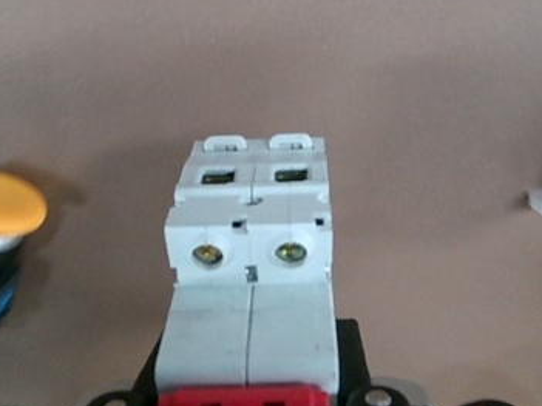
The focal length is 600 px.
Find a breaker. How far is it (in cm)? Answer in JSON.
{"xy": [246, 362], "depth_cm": 11.4}
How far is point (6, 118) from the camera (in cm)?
26.0
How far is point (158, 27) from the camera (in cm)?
25.0
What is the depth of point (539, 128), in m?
0.259
